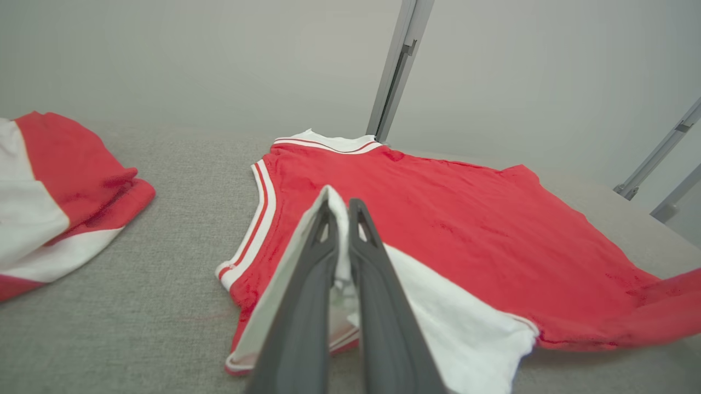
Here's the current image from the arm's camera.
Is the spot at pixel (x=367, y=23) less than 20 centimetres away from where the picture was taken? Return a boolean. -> false
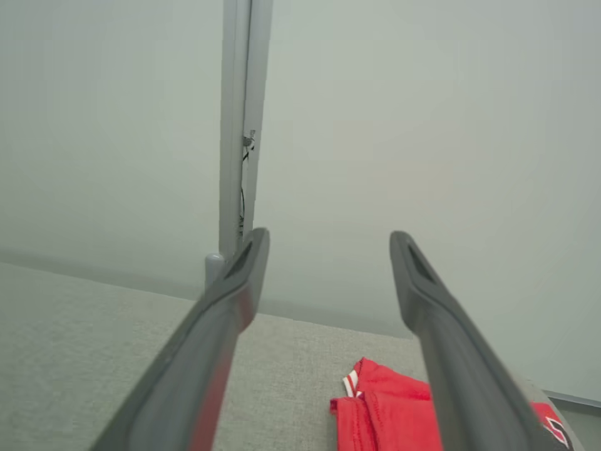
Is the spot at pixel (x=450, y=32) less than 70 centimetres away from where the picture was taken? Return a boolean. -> true
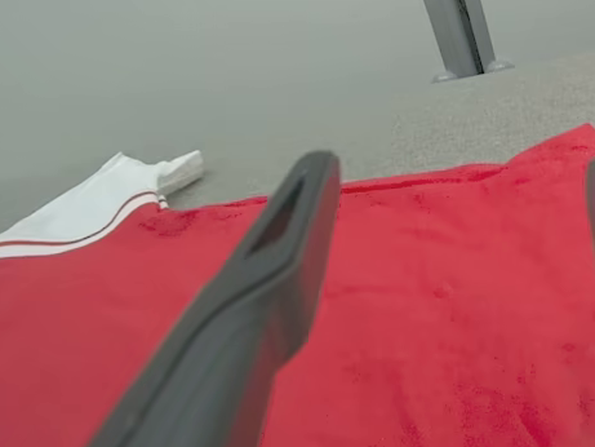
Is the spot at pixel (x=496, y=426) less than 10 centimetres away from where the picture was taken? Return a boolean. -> false
